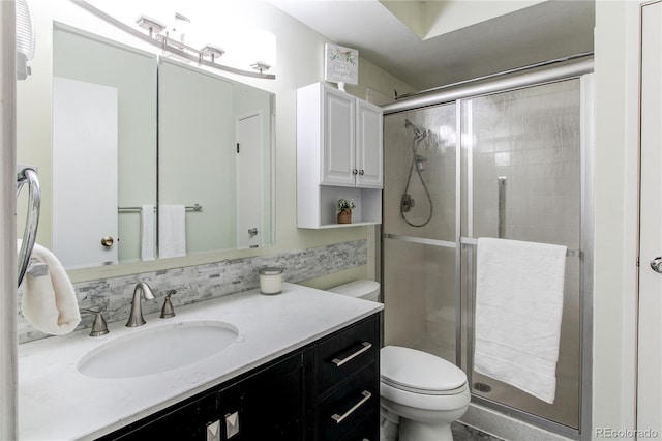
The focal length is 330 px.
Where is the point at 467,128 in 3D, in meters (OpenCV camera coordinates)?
(0.82, -0.55, 1.99)

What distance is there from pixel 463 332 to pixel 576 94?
1.43 meters

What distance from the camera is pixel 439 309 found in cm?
245

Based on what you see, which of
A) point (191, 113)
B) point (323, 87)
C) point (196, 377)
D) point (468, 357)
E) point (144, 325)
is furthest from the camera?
point (468, 357)

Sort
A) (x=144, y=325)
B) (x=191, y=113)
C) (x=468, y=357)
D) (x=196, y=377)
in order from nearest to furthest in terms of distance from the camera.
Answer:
(x=196, y=377)
(x=144, y=325)
(x=191, y=113)
(x=468, y=357)

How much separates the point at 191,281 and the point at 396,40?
5.97 feet

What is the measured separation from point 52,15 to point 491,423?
8.79 ft

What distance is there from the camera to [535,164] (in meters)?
1.80

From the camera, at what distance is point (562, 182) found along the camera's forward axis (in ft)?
5.64

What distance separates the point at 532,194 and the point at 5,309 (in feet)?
6.83

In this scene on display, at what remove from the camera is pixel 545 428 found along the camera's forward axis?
1756 mm

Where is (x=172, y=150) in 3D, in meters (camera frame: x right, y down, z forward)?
(-0.61, -0.27, 1.27)

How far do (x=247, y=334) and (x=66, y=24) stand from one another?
44.2 inches

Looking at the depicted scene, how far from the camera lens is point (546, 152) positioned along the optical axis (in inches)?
69.2

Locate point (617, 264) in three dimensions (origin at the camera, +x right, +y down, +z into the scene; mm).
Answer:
(1185, 182, 1373)

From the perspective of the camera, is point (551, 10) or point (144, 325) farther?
point (551, 10)

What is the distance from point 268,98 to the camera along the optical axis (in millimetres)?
1629

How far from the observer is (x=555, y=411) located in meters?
1.75

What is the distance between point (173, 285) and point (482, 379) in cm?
183

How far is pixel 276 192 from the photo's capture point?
5.67 feet

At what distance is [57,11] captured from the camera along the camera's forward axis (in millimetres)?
1027

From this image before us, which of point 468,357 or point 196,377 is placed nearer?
point 196,377
